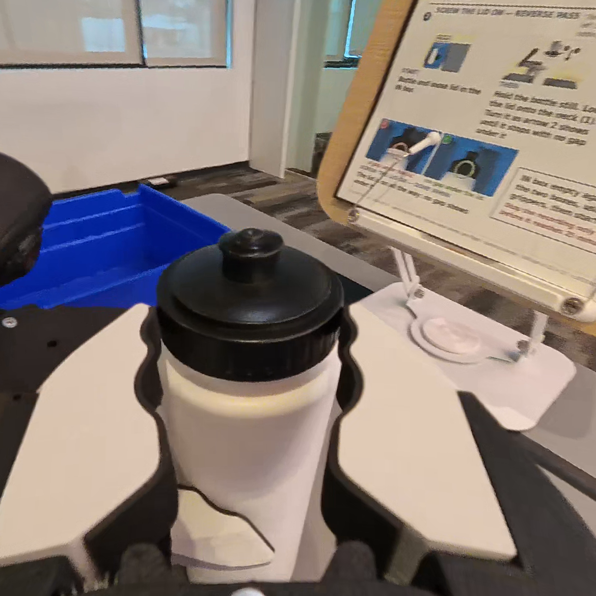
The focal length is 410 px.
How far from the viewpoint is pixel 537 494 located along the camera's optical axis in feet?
0.236

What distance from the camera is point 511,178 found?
34.3cm

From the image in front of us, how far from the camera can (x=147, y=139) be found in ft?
9.697

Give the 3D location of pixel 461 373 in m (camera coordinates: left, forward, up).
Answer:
(-0.166, 0.442, -0.081)

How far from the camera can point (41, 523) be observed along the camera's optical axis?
0.058m

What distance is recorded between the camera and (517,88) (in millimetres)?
344

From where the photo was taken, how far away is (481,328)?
0.512 m

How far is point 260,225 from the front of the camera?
2.369 ft

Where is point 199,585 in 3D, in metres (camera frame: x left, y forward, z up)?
(0.013, 0.049, -0.037)

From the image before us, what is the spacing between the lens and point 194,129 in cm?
322.0

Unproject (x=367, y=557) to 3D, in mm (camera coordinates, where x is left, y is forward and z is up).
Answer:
(-10, 58, -38)

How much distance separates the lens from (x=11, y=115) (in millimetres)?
2293
